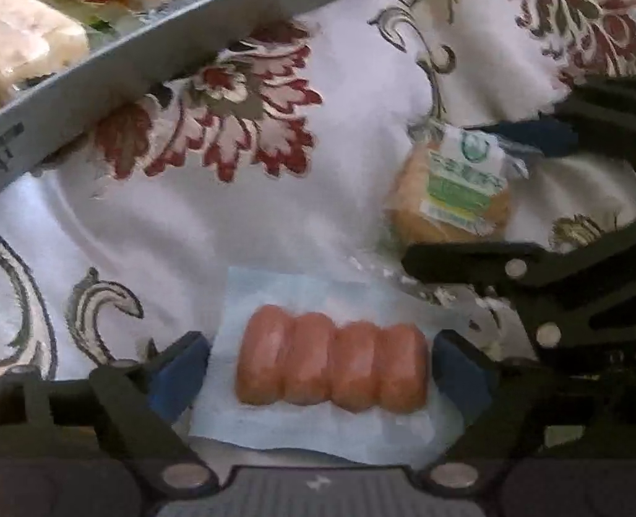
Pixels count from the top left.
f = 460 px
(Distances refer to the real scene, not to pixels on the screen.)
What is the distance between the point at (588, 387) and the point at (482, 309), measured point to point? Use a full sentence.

A straight line from the point at (588, 387) to the point at (482, 309) would be 8.0 cm long.

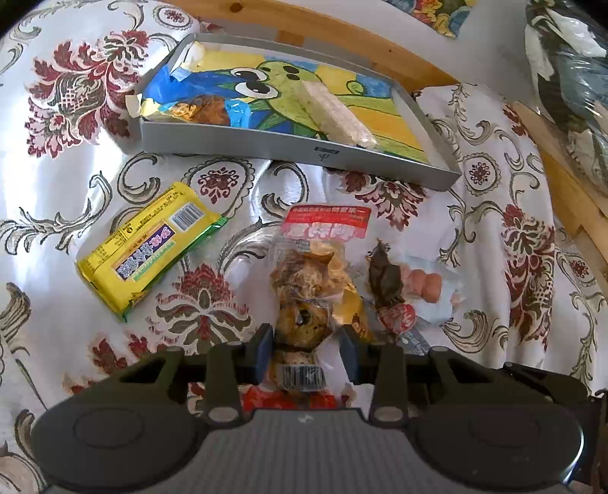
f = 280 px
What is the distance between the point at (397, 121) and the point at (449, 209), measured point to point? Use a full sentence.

A straight line from the point at (397, 121) to the point at (449, 209) would be 17.1 cm long.

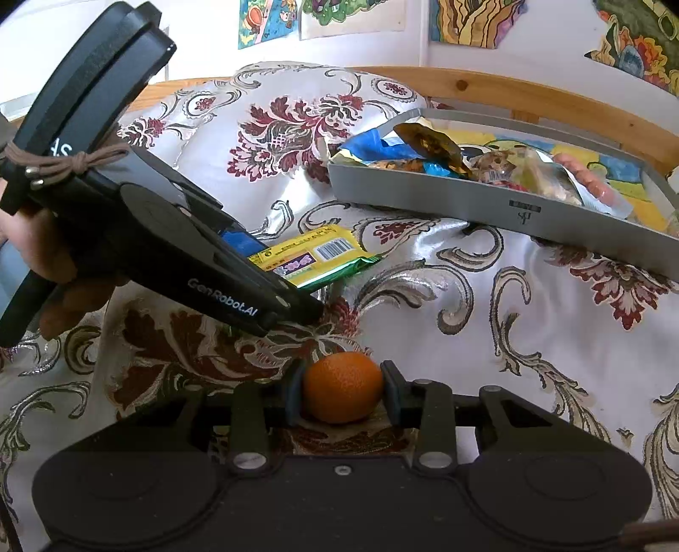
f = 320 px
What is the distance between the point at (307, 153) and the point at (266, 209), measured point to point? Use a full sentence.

A straight line from the point at (307, 153) to the point at (266, 209) would be 8.6 cm long.

